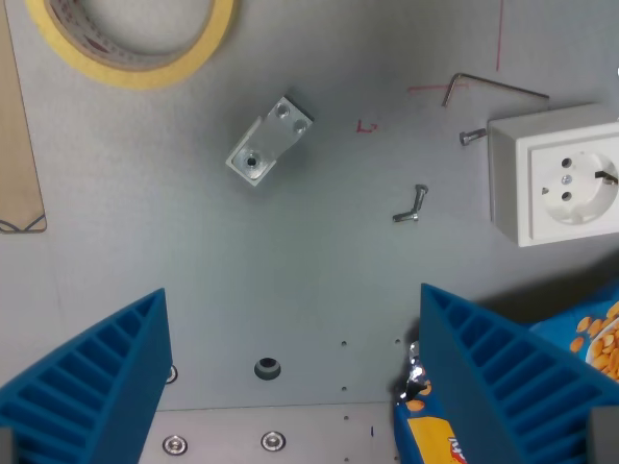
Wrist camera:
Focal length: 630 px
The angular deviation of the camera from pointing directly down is 20°.
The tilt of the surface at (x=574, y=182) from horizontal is 4°.
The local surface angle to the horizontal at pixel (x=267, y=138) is 18°.
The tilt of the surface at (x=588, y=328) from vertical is 74°.
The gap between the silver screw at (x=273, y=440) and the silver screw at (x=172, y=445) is 5.3 cm.
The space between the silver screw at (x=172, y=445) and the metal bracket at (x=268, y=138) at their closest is 20.0 cm.
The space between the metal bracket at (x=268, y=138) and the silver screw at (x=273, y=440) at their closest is 18.7 cm.
